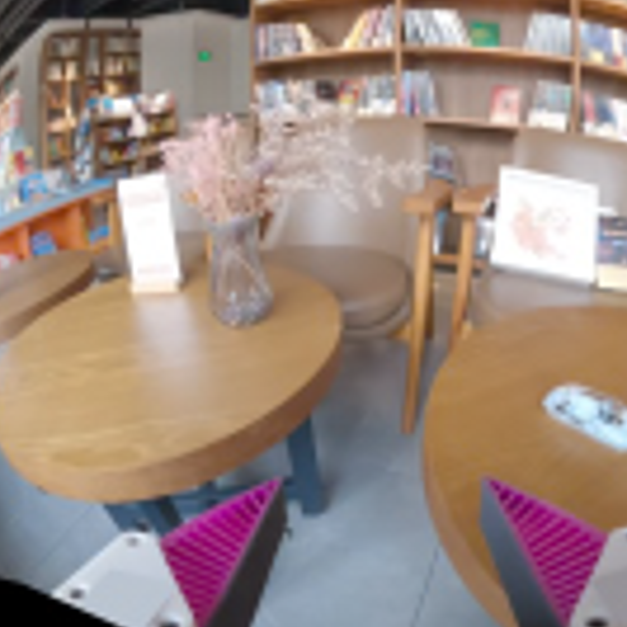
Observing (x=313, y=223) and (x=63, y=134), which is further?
(x=63, y=134)

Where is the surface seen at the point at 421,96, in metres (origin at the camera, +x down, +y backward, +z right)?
(-1.089, -1.804, 0.495)

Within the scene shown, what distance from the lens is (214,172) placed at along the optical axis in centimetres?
47.5

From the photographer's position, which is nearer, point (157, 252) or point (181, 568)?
point (181, 568)

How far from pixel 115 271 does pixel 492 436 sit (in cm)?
136.4

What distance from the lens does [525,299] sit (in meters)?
0.836

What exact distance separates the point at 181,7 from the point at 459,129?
511.8 centimetres

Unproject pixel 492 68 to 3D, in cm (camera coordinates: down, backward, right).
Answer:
(-133.6, -177.1, 88.9)

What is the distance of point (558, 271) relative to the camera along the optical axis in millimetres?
937

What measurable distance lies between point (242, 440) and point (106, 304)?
463 mm

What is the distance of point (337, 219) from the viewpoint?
4.071 ft

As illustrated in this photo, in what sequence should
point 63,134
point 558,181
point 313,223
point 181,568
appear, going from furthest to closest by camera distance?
1. point 63,134
2. point 313,223
3. point 558,181
4. point 181,568

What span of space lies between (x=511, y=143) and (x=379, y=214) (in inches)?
50.59

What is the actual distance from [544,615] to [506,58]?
7.288 ft

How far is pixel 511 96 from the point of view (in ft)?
5.794

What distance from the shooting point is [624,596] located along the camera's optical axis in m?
0.054

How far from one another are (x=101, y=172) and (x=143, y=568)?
5.157m

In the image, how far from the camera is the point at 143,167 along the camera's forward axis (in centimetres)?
465.8

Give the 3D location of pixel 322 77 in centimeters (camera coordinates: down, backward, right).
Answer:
(-138.6, -215.4, 0.0)

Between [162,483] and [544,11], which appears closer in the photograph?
[162,483]

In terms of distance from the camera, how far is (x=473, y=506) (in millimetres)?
280

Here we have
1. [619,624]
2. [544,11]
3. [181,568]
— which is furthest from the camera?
[544,11]

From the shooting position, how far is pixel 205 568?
93 millimetres
